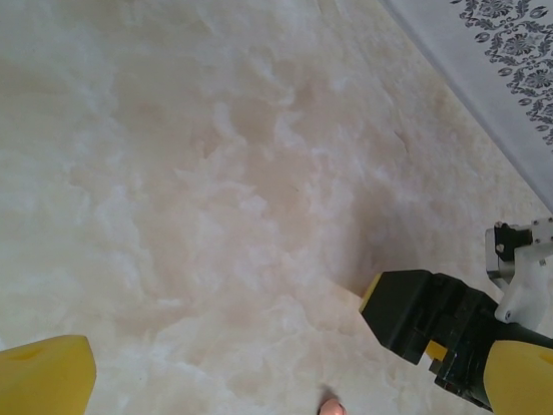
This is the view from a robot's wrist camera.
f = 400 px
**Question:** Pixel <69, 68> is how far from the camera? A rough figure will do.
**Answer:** ~21 centimeters.

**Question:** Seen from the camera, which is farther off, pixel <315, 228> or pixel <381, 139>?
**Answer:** Pixel <381, 139>.

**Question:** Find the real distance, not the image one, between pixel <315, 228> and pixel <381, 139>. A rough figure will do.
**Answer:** ~12 centimeters.

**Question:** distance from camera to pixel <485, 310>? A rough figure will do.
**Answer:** ~25 centimeters.

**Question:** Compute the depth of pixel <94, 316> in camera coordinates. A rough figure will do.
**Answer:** ~21 centimeters.

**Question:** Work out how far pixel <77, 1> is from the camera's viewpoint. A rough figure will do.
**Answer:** ~22 centimeters.

